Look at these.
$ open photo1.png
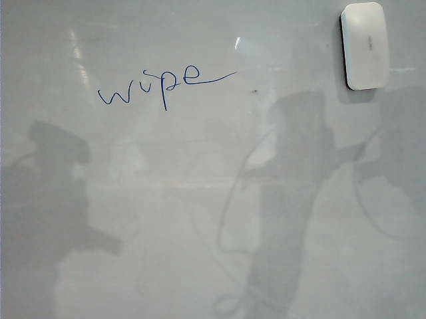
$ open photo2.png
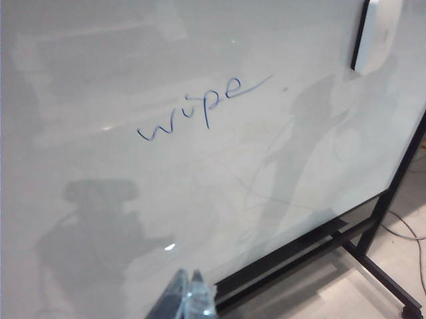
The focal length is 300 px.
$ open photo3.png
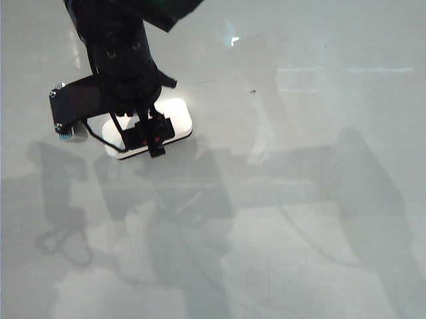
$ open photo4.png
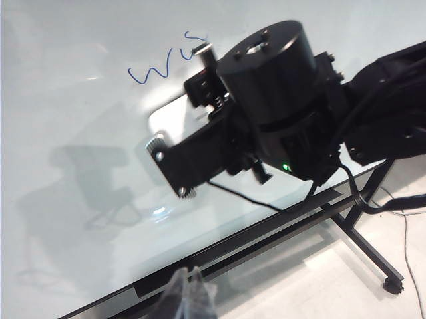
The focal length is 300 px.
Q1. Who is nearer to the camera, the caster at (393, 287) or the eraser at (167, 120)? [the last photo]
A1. eraser

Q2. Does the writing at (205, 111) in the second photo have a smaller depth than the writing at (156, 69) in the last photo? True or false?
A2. false

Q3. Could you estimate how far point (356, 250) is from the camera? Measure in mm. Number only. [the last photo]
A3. 1318

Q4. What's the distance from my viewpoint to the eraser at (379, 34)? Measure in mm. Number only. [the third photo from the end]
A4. 530

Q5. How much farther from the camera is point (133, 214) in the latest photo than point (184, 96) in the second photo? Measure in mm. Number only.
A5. 73

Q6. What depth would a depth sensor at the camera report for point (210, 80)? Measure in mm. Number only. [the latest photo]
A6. 299

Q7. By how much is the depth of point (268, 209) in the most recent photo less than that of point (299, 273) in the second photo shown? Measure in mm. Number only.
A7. 601

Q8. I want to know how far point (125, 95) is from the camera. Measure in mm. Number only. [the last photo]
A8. 351

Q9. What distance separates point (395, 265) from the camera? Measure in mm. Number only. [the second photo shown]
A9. 1350

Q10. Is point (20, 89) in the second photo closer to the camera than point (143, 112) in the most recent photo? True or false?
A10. true

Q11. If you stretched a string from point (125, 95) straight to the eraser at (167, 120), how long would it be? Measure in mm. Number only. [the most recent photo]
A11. 68

